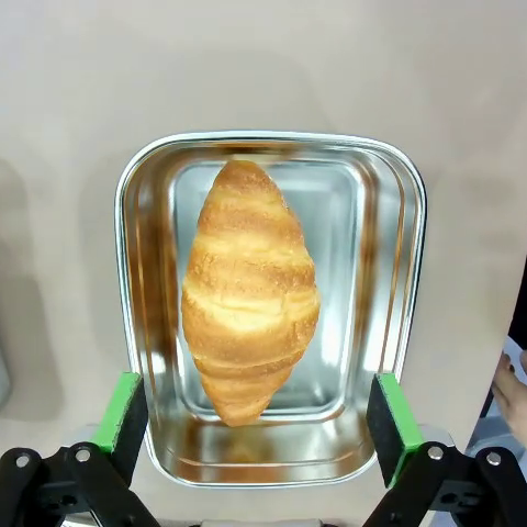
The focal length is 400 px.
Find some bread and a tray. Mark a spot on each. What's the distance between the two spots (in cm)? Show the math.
Bread: pixel (250, 299), depth ~ 17.1 cm
Tray: pixel (356, 194), depth ~ 20.2 cm
Offset across the image ~ 7.6 cm
Depth offset = 20.2 - 17.1 = 3.1 cm
Total distance = sqrt(offset across the image**2 + depth offset**2) = sqrt(7.6**2 + 3.1**2) = 8.2 cm
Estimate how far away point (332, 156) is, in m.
0.19
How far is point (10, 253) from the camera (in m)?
0.21
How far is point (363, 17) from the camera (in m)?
0.17
